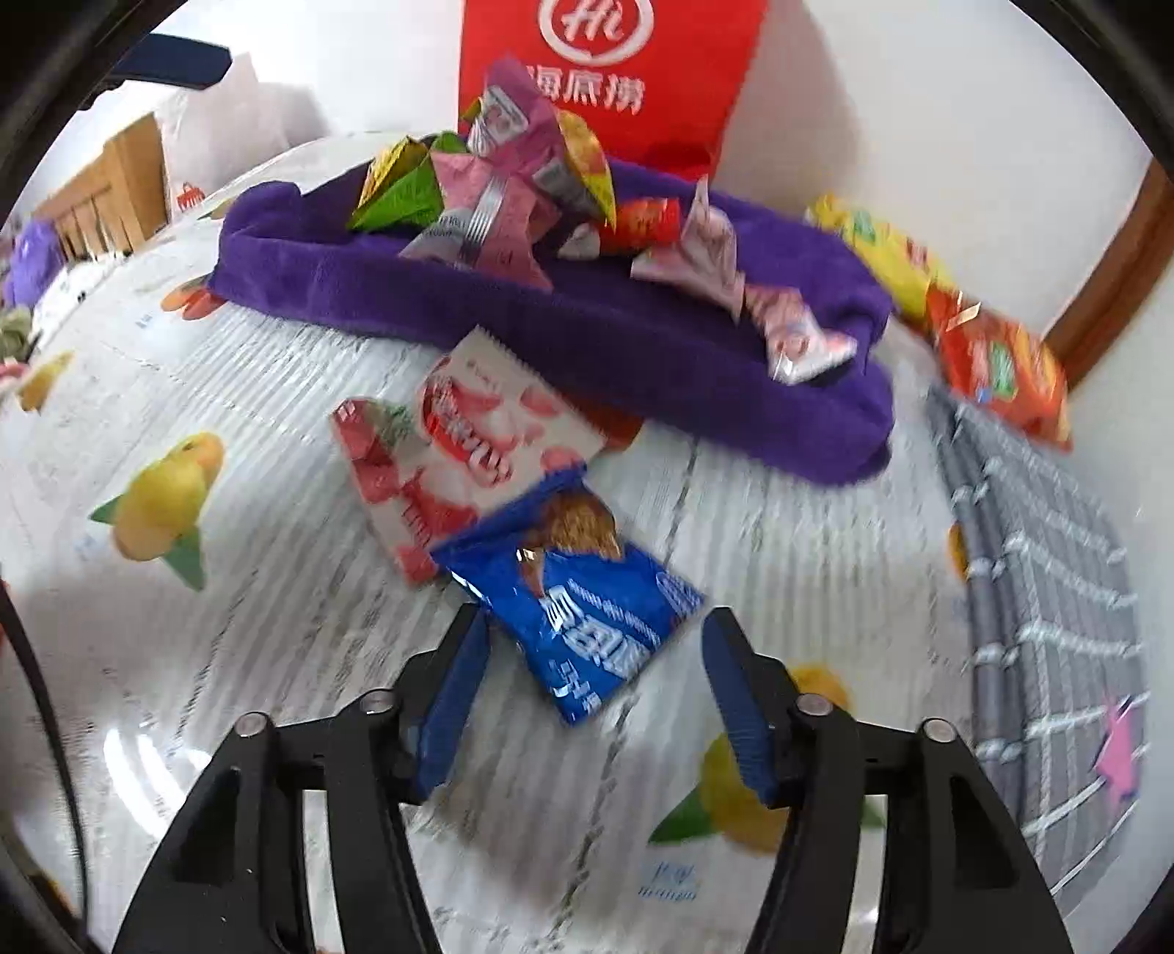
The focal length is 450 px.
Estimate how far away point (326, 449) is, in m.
0.142
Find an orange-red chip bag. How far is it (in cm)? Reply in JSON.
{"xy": [968, 329], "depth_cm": 23.0}
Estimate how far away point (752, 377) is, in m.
0.148
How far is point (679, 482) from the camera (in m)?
0.161
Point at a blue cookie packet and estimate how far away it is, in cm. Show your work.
Position in the image: (588, 617)
Endpoints: (509, 504), (641, 667)
Size in pixels = √((641 - 509)² + (667 - 504)²) = 210 px
Physical size ≈ 6.1 cm
Distance = focal length · physical size / size in pixels = 450 · 6.1 / 210 = 13.1 cm
